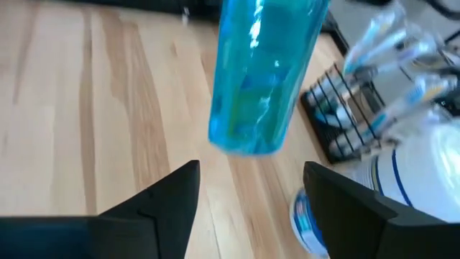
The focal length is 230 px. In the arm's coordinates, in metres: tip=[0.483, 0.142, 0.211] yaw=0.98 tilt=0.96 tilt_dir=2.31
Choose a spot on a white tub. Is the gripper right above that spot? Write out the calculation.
White tub: pixel (416, 188)
Where the gripper would land: (182, 234)
Gap right in the picture ≈ 0.157 m
Gap up in the picture ≈ 0.017 m
Picture right, in the arm's axes = (cos(yaw), sin(yaw)) = (cos(0.98), sin(0.98)) = (0.557, 0.830)
Picture up, in the arm's axes = (-sin(yaw), cos(yaw)) = (-0.830, 0.557)
Move = gap right × picture right + gap up × picture up = 0.157 × (0.557, 0.830) + 0.017 × (-0.830, 0.557) = (0.073, 0.140) m
New position = tip + move = (0.483, 0.142) + (0.073, 0.140) = (0.556, 0.282) m
Length of the move = √(0.073² + 0.140²) = 0.158 m
Lined up (within 0.02 m)? 0.158 ≥ 0.02, so no
